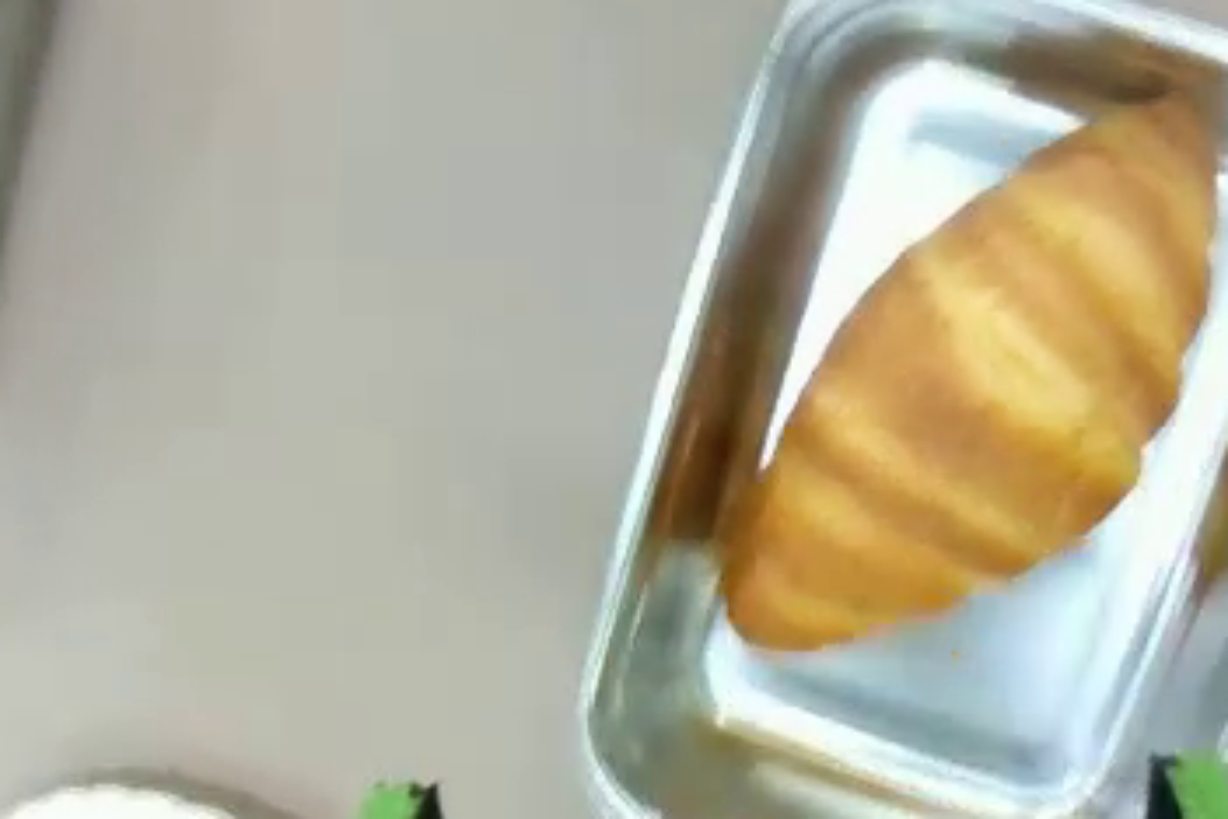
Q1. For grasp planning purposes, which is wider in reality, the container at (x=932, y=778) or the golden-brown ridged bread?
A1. The container

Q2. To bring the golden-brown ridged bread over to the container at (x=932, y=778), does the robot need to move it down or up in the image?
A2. Down

